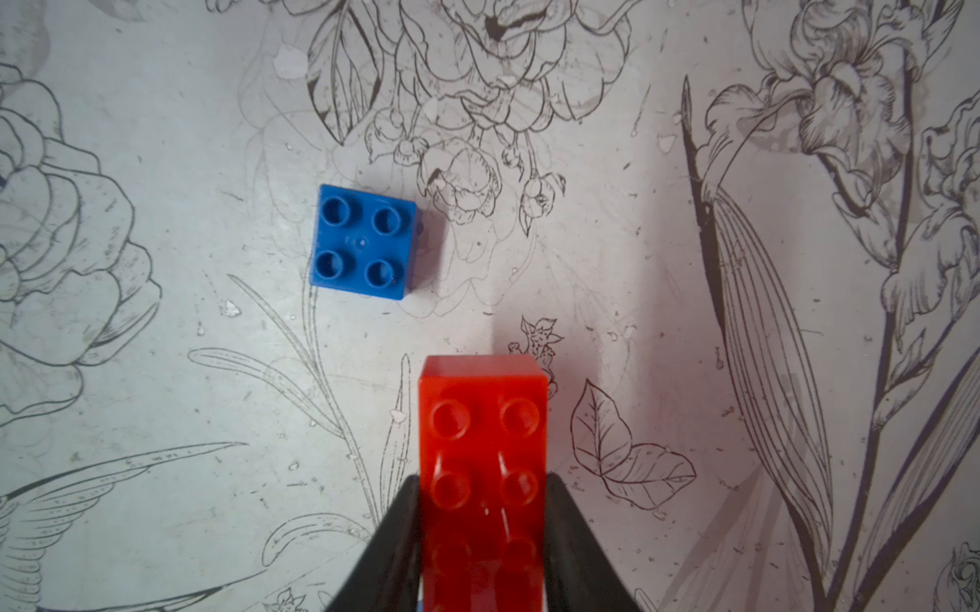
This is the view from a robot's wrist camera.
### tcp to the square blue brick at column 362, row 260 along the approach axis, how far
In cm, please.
That'd be 4.5 cm.

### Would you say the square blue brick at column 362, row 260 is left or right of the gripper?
left

